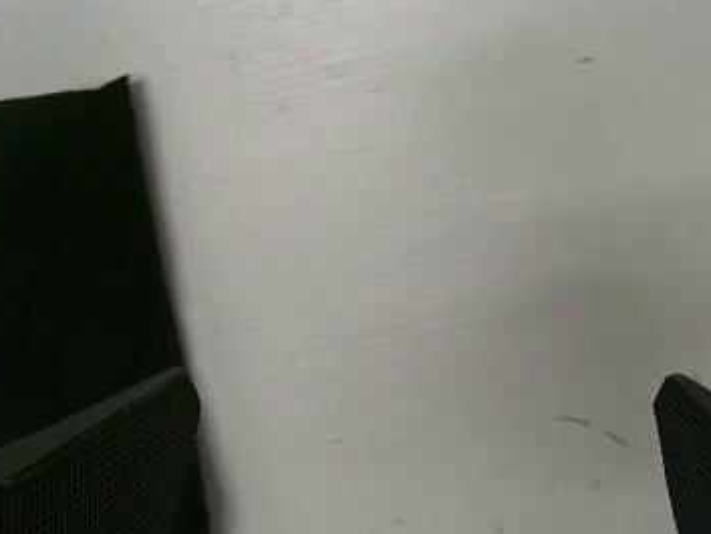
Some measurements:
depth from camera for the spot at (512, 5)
About 313 mm.
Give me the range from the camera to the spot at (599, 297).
339 mm.
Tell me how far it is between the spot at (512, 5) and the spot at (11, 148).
It's about 218 mm.
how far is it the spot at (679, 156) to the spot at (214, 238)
Estimated: 206 mm.
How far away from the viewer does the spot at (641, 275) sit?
Roughly 332 mm from the viewpoint.
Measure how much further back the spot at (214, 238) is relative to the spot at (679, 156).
50 mm.
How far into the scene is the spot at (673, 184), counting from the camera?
320 mm.
